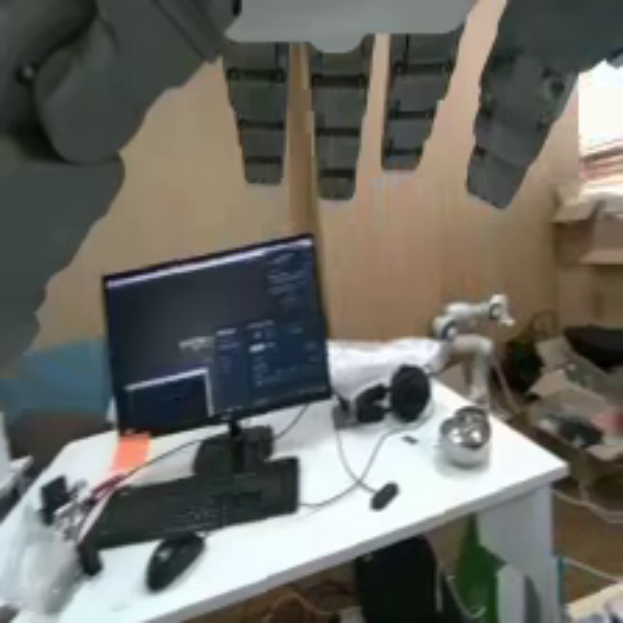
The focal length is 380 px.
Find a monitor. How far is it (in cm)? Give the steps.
Position in the image: (232, 335)
Edges: (110, 355), (324, 319)
Apparent span = √((324 − 110)² + (355 − 319)²) = 217 px
Real span ≈ 53.7 cm
Distance from the camera = focal length × real span ÷ apparent span = 380 × 53.7 ÷ 217 = 94.0 cm
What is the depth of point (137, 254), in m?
2.446
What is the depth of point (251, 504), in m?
0.775
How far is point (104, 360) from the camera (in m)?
2.280
